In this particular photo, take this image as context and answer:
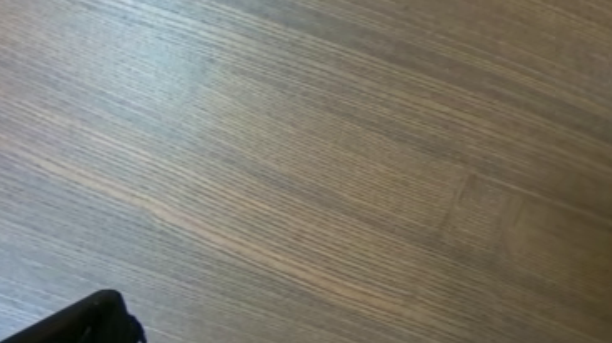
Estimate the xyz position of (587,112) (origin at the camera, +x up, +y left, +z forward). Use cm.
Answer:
(3.5, -17.1, 30.5)

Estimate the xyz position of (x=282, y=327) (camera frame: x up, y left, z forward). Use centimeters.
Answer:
(-9.1, 1.2, 33.2)

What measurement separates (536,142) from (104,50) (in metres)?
0.26

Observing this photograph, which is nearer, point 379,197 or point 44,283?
point 379,197

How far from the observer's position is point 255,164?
325 millimetres

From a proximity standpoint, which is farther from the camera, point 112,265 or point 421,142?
point 112,265

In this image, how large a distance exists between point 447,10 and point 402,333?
7.68 inches

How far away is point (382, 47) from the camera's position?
31.3 centimetres

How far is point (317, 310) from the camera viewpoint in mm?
329

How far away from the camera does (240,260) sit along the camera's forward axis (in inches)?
13.02

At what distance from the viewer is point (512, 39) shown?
12.02 inches

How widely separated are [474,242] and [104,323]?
0.26 metres

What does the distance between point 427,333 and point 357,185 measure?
9.9cm

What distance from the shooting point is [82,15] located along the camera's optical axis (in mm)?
327

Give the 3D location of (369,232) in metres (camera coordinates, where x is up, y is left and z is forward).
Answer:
(-0.036, -0.038, 0.323)

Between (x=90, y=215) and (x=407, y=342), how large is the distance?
198mm

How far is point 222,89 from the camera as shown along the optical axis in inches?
12.72

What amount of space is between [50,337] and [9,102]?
289 mm

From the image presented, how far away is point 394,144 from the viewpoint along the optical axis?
0.32 m

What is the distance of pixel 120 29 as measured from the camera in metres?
0.33
